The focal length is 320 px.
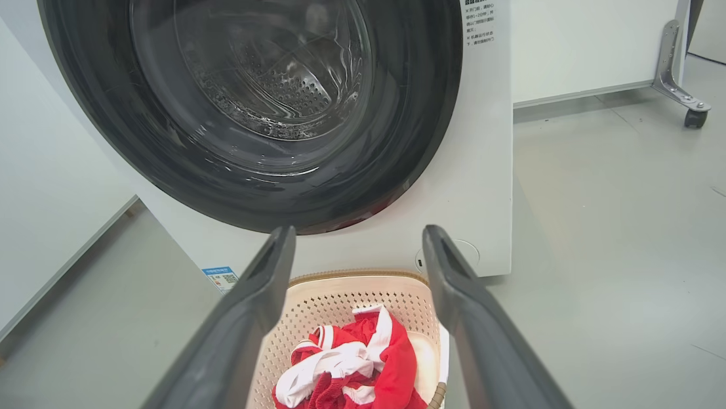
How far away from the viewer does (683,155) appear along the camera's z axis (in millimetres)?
760

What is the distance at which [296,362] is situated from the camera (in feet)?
1.669

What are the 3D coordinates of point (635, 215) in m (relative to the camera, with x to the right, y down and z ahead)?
(0.575, 0.021, 0.653)

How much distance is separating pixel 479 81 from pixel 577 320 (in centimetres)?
41.7

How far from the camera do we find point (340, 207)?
0.488 meters

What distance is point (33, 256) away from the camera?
95.6cm

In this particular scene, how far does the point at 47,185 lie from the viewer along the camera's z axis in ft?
3.404

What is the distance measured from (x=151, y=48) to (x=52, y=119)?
38.86 inches

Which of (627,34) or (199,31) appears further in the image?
(627,34)

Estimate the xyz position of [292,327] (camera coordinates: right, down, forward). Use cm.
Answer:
(-12.8, 22.1, 56.5)

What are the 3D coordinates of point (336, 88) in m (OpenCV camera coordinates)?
(-0.038, -0.165, 0.473)

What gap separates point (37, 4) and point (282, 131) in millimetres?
330

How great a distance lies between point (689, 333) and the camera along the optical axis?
436mm

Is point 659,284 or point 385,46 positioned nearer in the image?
point 385,46

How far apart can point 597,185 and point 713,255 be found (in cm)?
28.0

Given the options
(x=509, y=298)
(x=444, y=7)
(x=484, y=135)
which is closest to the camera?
(x=444, y=7)

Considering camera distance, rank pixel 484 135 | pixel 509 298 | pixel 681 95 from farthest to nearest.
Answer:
1. pixel 681 95
2. pixel 509 298
3. pixel 484 135

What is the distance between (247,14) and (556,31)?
86.0cm

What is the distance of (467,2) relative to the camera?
0.358 meters

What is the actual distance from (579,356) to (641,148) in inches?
26.38

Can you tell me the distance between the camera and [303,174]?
49.4cm

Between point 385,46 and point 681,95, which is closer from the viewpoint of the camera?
point 385,46

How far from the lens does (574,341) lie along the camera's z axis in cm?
48.1
